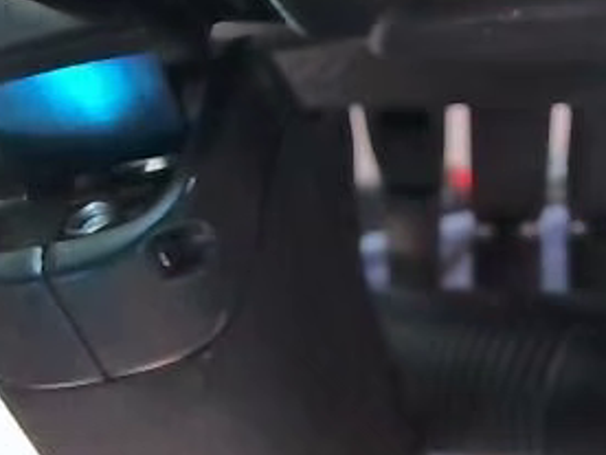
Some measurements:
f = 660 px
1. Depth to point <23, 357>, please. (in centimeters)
6.8 cm.
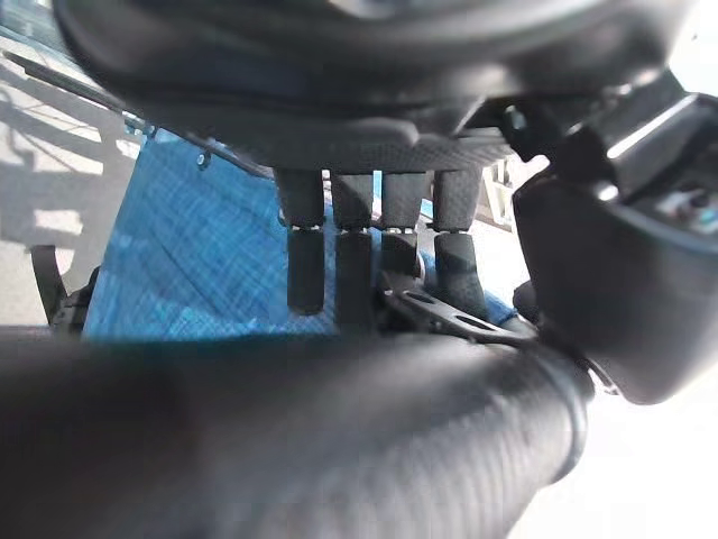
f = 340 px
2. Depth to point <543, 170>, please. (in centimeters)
6.6 cm.
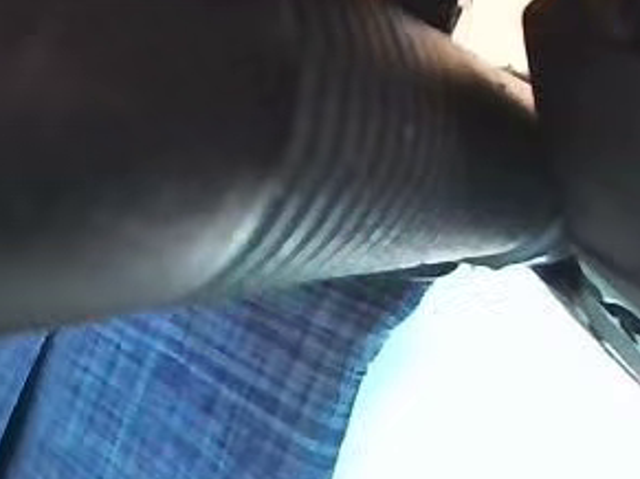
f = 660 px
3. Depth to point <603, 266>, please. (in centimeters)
8.8 cm.
